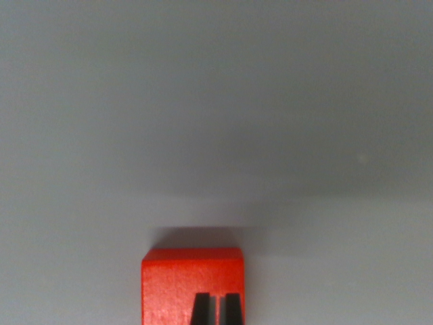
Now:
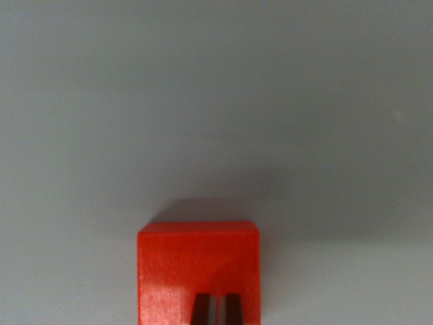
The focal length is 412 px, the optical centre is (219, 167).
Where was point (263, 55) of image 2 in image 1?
[249, 107]
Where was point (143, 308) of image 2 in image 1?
[146, 323]
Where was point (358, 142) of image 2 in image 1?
[329, 180]
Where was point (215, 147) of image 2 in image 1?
[208, 184]
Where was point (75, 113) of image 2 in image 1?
[89, 155]
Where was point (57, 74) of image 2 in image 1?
[73, 122]
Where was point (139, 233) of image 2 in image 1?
[142, 260]
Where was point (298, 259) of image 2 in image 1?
[279, 280]
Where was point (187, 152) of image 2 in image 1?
[184, 188]
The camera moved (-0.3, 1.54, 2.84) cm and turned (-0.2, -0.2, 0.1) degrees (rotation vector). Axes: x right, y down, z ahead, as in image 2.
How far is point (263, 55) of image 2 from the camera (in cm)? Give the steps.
Match in image 1: (249, 107)
Lens distortion: small
Corrected for the turn = (249, 107) rotated by (0.2, 0.2, -0.1) degrees = (250, 105)
Parallax in y = 105 - 55 = 50 px
Pixels from centre = 105 - 167 = -62 px
Depth = (focal length * move down - pixels from centre * move ahead) / parallax = (412 * 1.54 - (-62) * 2.84) / 50 = (634.48 - (-176.08)) / 50 = 810.56 / 50 = 16.2 cm
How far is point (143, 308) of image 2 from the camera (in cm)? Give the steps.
Match in image 1: (146, 323)
Lens distortion: small
Corrected for the turn = (146, 323) rotated by (0.2, 0.2, -0.1) degrees = (148, 321)
Parallax in y = 321 - 308 = 13 px
Pixels from centre = 321 - 167 = 154 px
Depth = (focal length * move down - pixels from centre * move ahead) / parallax = (412 * 1.54 - 154 * 2.84) / 13 = (634.48 - 437.36) / 13 = 197.12 / 13 = 15.2 cm
